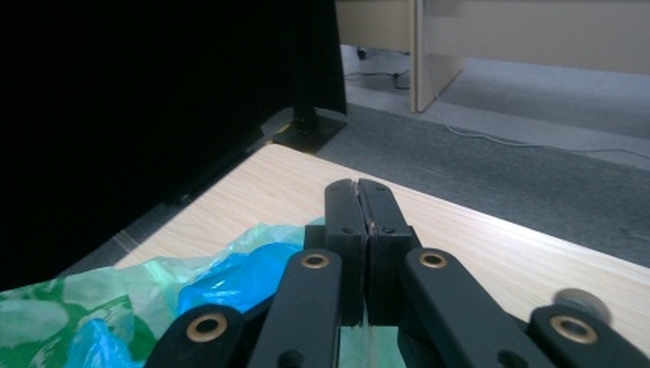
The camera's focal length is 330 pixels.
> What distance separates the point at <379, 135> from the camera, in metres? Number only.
1.70
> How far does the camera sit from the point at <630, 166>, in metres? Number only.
1.29
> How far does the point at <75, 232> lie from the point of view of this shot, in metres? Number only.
1.17
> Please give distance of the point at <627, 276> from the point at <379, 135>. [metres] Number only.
1.39
